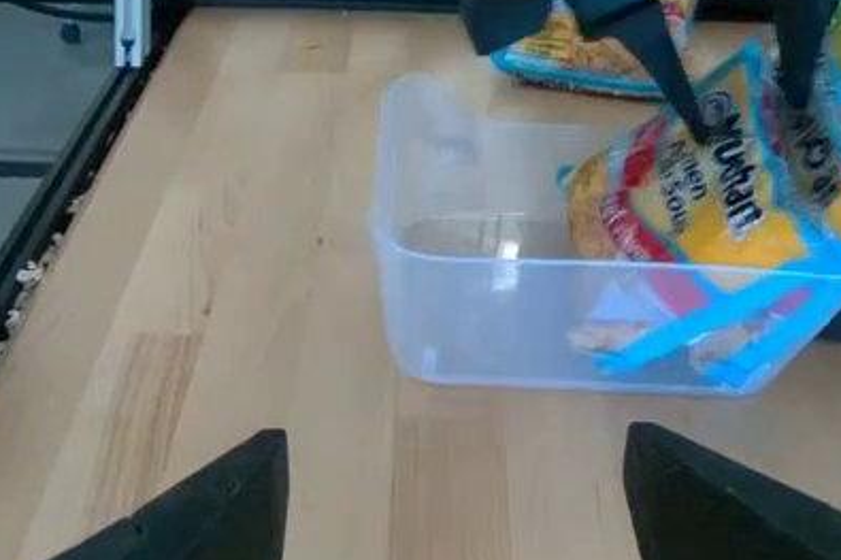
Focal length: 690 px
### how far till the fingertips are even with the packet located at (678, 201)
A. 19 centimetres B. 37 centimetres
A

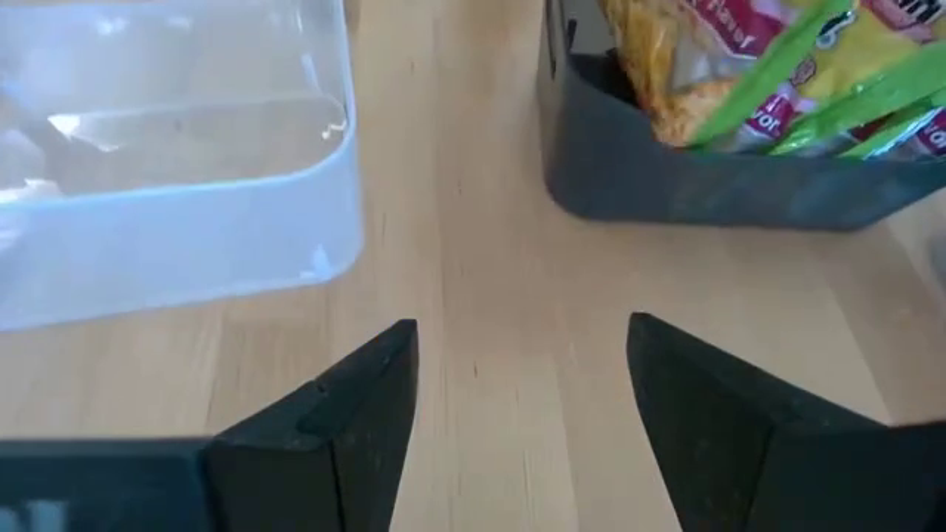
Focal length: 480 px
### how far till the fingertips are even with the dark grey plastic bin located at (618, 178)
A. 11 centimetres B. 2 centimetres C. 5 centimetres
A

